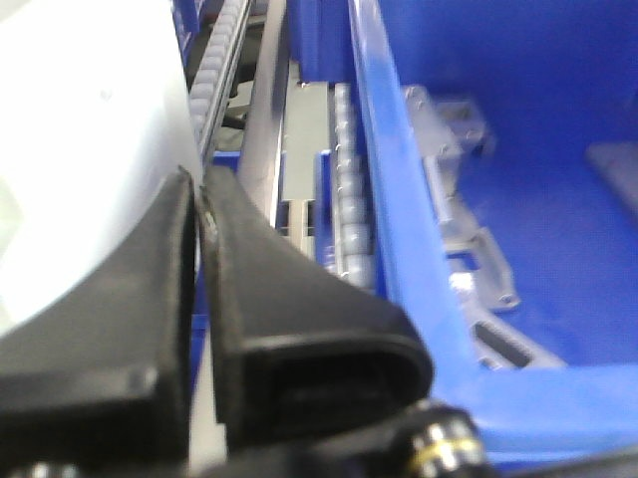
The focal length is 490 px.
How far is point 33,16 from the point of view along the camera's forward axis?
6.79 inches

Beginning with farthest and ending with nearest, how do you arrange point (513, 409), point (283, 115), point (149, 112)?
point (283, 115) > point (149, 112) > point (513, 409)

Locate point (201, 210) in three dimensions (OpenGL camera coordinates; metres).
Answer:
(-0.025, 0.003, -0.107)

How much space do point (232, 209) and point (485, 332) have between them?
25.8 cm

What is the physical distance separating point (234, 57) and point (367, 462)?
23.66 inches

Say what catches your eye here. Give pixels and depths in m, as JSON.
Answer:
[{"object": "blue crate", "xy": [518, 150], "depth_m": 0.447}]

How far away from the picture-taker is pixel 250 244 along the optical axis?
0.294ft

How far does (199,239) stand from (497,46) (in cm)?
44.7

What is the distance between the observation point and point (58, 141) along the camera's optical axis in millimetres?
184

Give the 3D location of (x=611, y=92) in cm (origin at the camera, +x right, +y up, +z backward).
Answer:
(29.4, 13.2, -50.2)

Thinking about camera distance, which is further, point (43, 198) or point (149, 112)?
point (149, 112)

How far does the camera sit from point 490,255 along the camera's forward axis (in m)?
0.347

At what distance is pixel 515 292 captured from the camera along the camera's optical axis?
12.84 inches

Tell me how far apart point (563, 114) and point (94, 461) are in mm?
521

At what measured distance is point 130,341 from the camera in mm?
62

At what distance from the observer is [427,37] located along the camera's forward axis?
1.521 ft

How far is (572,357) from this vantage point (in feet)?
0.977

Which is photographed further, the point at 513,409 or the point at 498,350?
the point at 498,350
